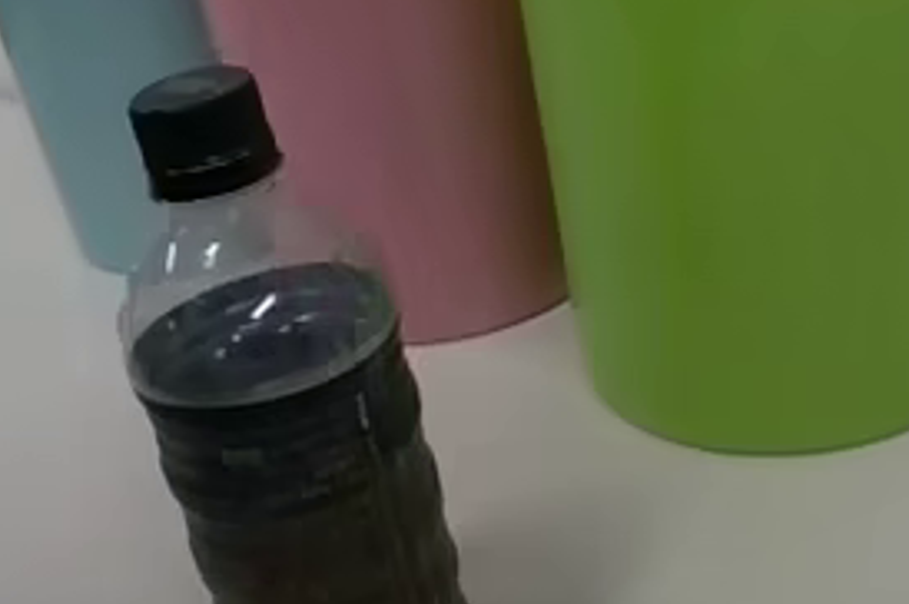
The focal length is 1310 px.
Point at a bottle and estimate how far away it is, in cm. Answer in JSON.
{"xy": [277, 383], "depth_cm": 29.8}
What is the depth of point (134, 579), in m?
0.45
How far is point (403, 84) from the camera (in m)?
0.49
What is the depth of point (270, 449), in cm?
30.5
